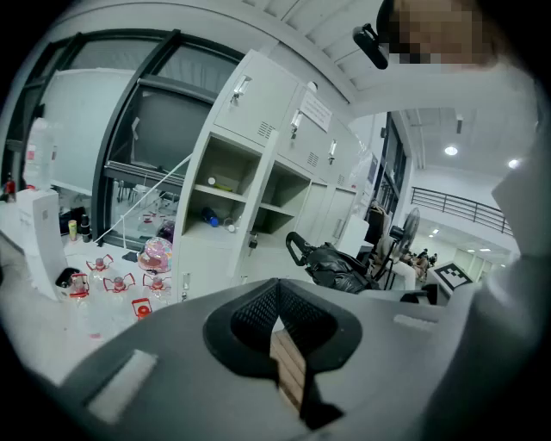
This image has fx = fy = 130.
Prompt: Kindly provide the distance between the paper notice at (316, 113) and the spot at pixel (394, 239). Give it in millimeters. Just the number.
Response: 1721

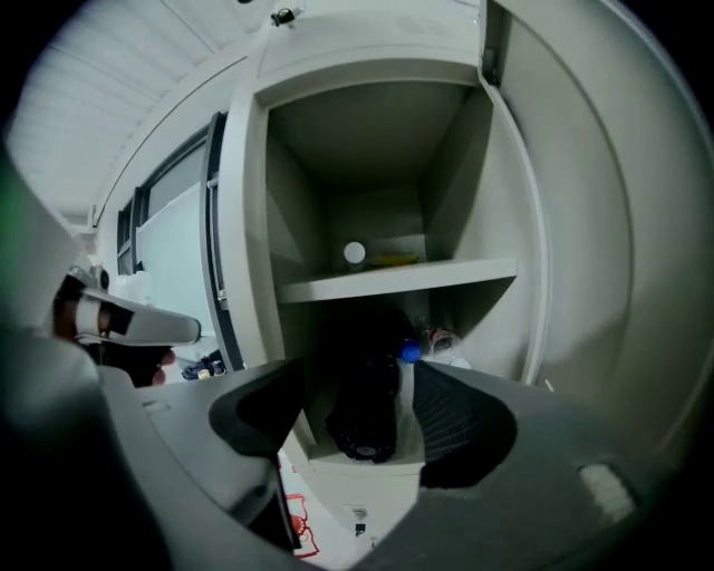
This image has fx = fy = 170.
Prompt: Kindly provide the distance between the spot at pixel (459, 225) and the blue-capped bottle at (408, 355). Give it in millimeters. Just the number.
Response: 260

